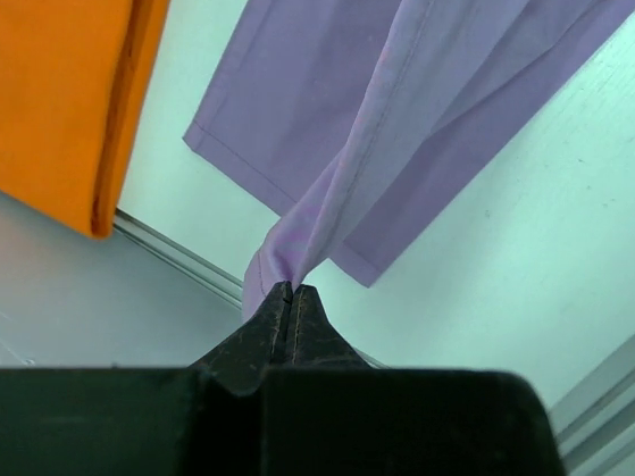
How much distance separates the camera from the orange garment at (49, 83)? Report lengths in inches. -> approximately 13.2 inches
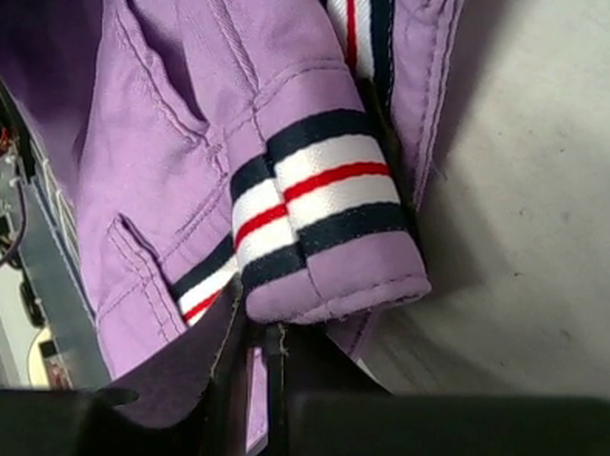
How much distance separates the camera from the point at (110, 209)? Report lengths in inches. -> approximately 7.5 inches
